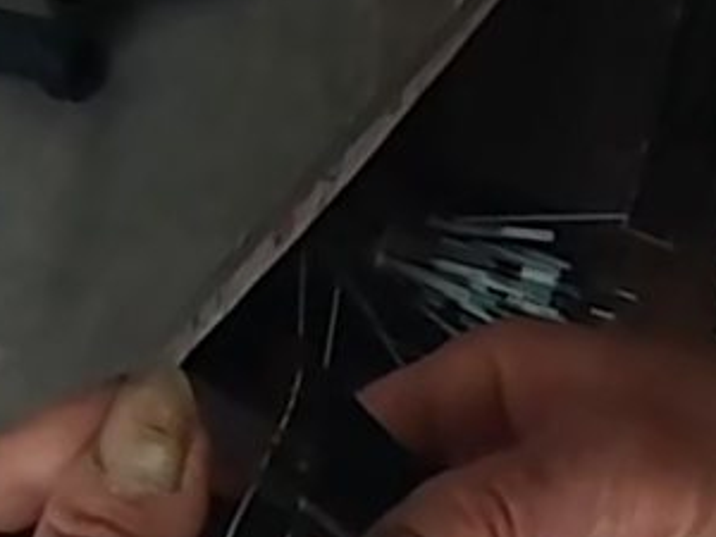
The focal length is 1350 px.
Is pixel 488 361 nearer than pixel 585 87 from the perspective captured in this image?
Yes

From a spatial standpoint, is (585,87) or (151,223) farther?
(585,87)

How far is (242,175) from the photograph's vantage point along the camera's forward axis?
38.7 centimetres

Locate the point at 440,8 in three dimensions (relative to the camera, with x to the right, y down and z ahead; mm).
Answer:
(26, -81, 421)

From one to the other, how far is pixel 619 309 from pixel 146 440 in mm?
1064

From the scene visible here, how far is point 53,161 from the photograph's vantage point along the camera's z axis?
391 millimetres

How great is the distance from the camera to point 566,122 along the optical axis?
1.095 metres

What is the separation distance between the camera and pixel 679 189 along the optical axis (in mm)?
1168

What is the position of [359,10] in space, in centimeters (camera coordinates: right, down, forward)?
(0.0, -8.0, 42.0)

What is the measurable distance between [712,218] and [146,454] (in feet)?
3.350

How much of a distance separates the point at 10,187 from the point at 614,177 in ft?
2.656

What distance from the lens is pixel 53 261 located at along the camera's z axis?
369mm

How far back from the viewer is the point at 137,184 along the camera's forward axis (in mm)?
384

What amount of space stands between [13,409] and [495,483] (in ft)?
0.486

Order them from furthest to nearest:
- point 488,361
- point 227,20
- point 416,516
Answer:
point 227,20 > point 488,361 > point 416,516

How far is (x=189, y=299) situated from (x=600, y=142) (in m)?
0.782

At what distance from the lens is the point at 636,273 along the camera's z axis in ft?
4.080

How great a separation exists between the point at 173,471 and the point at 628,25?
2.739ft

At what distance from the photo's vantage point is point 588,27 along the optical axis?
1.010 m

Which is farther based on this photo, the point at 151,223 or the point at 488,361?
the point at 151,223

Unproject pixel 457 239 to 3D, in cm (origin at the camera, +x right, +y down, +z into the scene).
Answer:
(9.1, -2.6, 124.1)

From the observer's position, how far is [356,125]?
0.399m

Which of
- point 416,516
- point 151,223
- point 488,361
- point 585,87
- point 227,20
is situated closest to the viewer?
point 416,516
